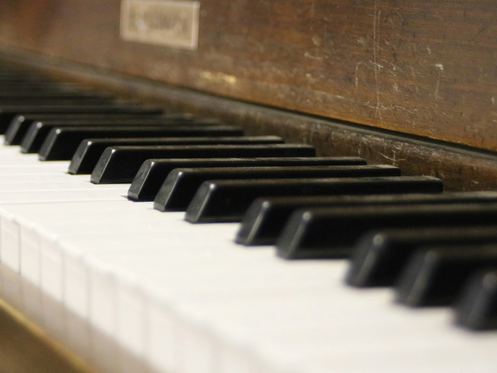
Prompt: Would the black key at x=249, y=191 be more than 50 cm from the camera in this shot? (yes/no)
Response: No

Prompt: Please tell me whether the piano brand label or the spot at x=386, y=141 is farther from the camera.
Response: The piano brand label is farther.

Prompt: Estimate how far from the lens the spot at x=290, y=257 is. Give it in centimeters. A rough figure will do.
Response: Depth: 34 cm.

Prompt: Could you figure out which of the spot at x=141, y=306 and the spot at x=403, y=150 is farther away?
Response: It would be the spot at x=403, y=150.

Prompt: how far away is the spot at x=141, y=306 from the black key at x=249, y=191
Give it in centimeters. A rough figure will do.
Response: I get 7 cm.

